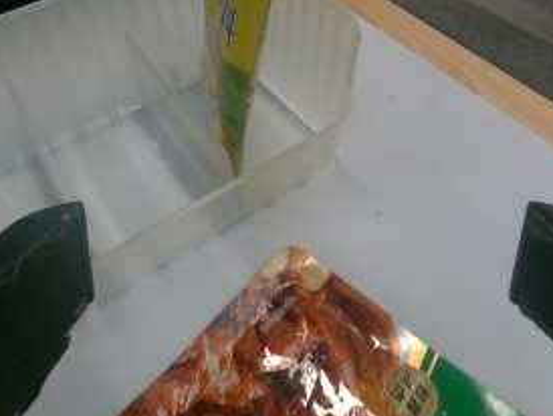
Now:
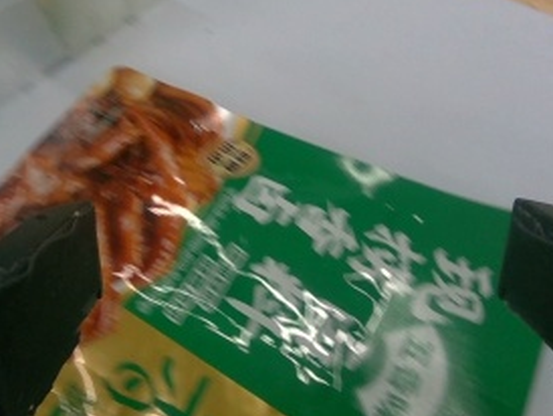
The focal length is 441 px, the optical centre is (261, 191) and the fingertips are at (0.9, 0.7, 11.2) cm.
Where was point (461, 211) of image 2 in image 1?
out of view
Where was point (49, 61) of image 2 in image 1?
[225, 224]
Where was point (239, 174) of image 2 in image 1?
out of view
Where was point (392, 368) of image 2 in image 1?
out of view
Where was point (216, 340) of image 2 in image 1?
out of view
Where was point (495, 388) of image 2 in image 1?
out of view
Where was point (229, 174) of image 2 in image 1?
out of view
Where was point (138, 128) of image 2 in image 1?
[316, 332]
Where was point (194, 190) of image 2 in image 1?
out of view
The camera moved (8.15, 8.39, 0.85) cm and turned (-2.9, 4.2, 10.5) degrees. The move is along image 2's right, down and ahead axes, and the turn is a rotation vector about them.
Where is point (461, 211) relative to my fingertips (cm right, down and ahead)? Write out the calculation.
Match in image 1: out of view, so can't triangulate
Estimated depth ≈ 17.6 cm
Right of the camera = (x - centre x) × depth / focal length = (461 - 261) × 17.6 / 441 = 8.0 cm
Down from the camera = (y - centre y) × depth / focal length = (211 - 191) × 17.6 / 441 = 0.8 cm
Offset = (right, down, depth) - fingertips = (8.0, 0.8, 17.6) - (0.9, 0.7, 11.2) = (7.1, 0.1, 6.4) cm
If I closed now, would that point be between the fingertips? no
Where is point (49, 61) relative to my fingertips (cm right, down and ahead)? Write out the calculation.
Match in image 1: (225, 224)
Lens distortion: small
Corrected for the turn = (225, 224) rotated by (2.9, -4.2, -10.5) degrees = (197, 211)
Parallax in y = 211 - 61 = 150 px
Pixels from centre = 211 - 191 = 20 px
Depth = (focal length × move down - pixels from centre × move ahead) / parallax = (441 × 8.39 - 20 × 0.85) / 150 = (3699.99 - 17) / 150 = 3682.99 / 150 = 24.6 cm
Right of the camera = (x - centre x) × depth / focal length = (49 - 261) × 24.6 / 441 = -11.8 cm
Down from the camera = (y - centre y) × depth / focal length = (61 - 191) × 24.6 / 441 = -7.3 cm
Offset = (right, down, depth) - fingertips = (-11.8, -7.3, 24.6) - (0.9, 0.7, 11.2) = (-12.7, -8.0, 13.4) cm
If I closed now, would that point be between the fingertips? no
